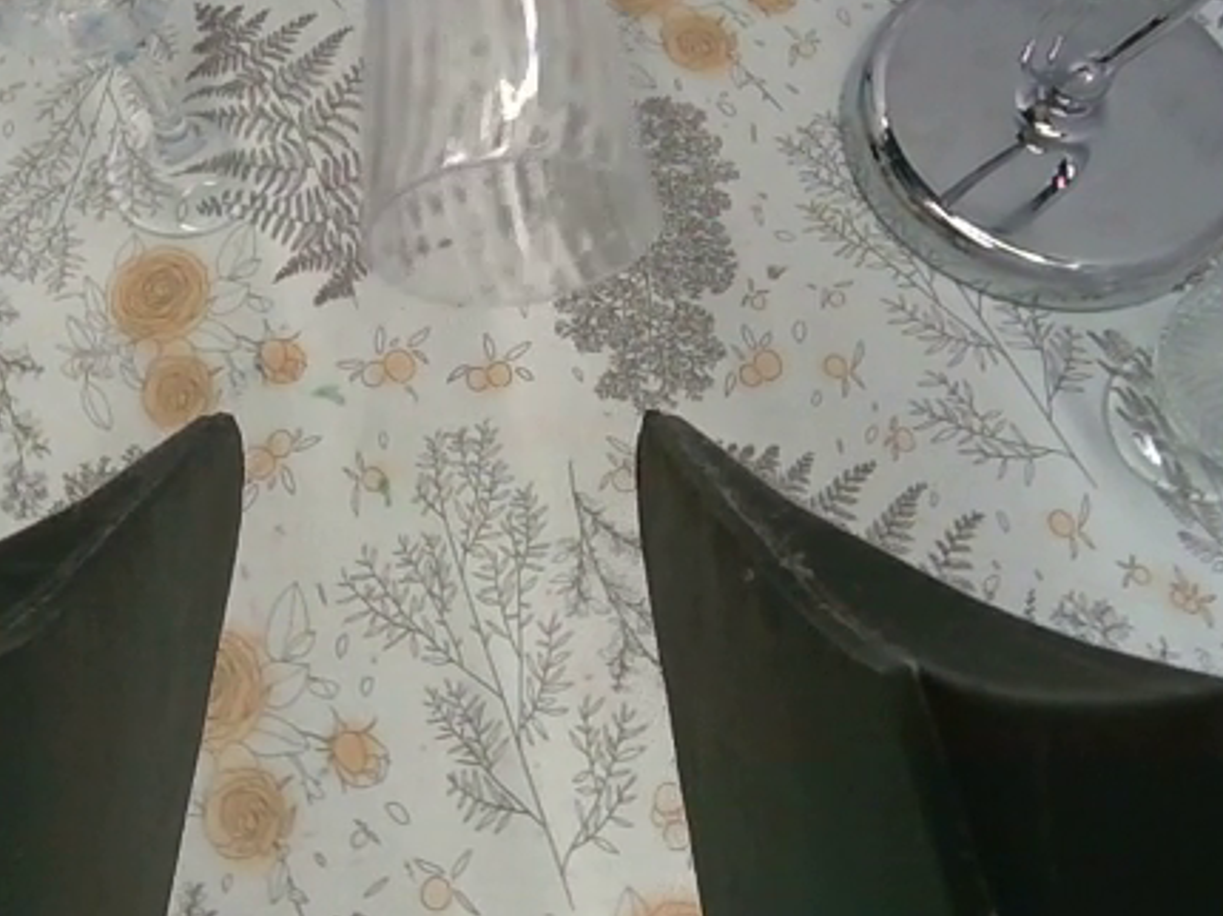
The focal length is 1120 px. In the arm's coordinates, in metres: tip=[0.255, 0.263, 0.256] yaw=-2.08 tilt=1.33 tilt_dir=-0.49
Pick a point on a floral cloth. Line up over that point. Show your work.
Floral cloth: pixel (436, 783)
Where the gripper would land: (491, 681)
Offset right in the picture: about -0.017 m
Offset up in the picture: about -0.030 m
Picture right, in the arm's axes = (cos(yaw), sin(yaw)) = (cos(-2.08), sin(-2.08)) = (-0.487, -0.873)
Picture up, in the arm's axes = (-sin(yaw), cos(yaw)) = (0.873, -0.487)
Move = offset right * picture right + offset up * picture up = -0.017 * (-0.487, -0.873) + (-0.030) * (0.873, -0.487) = (-0.018, 0.029) m
Target = tip + move = (0.255, 0.263) + (-0.018, 0.029) = (0.237, 0.292) m
Distance to move = sqrt((-0.018)^2 + 0.029^2) = 0.034 m
Lined up before moving (within 0.02 m)? 0.034 >= 0.02, so no
